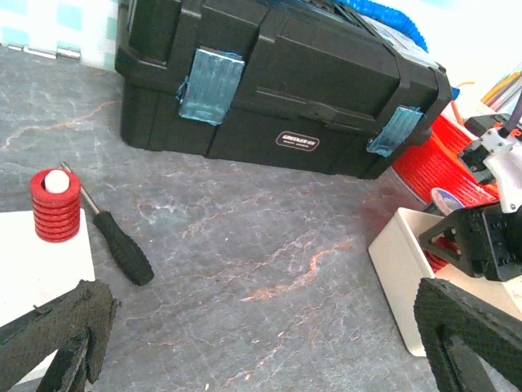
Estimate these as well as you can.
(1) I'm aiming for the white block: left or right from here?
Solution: Should be left.
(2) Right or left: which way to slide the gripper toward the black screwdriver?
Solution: left
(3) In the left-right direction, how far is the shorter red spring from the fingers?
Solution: 14.8 centimeters left, more or less.
